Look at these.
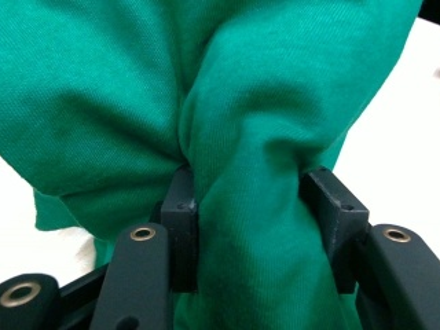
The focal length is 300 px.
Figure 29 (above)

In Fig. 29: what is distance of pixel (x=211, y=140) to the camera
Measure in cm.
7.1 cm from the camera.

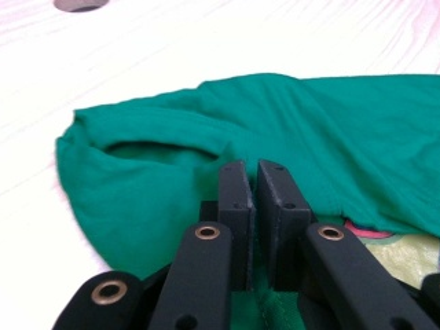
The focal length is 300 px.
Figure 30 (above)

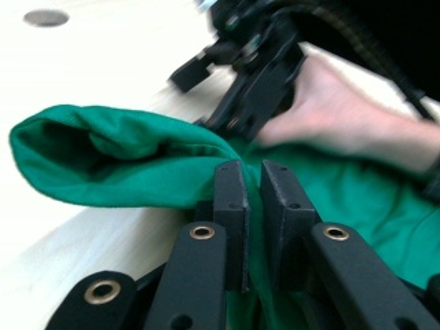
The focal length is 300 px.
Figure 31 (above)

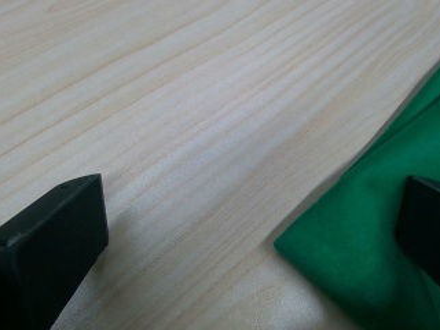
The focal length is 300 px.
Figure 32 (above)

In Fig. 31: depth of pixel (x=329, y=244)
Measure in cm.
I'd say 6.5 cm.

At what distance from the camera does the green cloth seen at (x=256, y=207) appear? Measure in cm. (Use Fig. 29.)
6.7 cm, roughly.

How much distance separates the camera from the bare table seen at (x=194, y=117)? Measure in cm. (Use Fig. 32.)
12.0 cm from the camera.

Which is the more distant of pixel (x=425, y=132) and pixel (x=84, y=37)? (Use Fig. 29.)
My answer is pixel (x=425, y=132).

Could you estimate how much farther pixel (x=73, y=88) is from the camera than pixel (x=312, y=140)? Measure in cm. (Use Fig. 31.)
It's 5.2 cm farther away.

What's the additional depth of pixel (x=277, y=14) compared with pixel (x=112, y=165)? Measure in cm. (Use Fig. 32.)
Looks like 4.2 cm.

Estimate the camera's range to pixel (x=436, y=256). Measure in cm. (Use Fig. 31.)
That's 21.3 cm.

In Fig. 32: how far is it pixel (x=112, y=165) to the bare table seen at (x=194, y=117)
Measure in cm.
The distance is about 3.6 cm.

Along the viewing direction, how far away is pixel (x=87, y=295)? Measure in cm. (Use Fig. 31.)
Estimated at 5.5 cm.

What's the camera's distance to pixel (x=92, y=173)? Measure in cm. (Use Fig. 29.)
Roughly 8.5 cm from the viewpoint.

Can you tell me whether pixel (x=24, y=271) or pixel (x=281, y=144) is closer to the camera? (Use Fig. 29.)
Pretty sure it's pixel (x=281, y=144).

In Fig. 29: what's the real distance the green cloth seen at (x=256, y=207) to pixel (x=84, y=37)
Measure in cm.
6.0 cm or so.

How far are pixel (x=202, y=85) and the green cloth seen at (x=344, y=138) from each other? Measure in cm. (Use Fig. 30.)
I'd say 8.6 cm.

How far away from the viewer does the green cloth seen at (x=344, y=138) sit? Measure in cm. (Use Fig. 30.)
Around 16.1 cm.

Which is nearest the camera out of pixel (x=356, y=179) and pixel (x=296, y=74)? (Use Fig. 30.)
It's pixel (x=356, y=179).

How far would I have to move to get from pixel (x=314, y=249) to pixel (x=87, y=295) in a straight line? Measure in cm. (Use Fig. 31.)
Looks like 4.7 cm.

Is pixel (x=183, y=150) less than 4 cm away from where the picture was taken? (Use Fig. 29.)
no

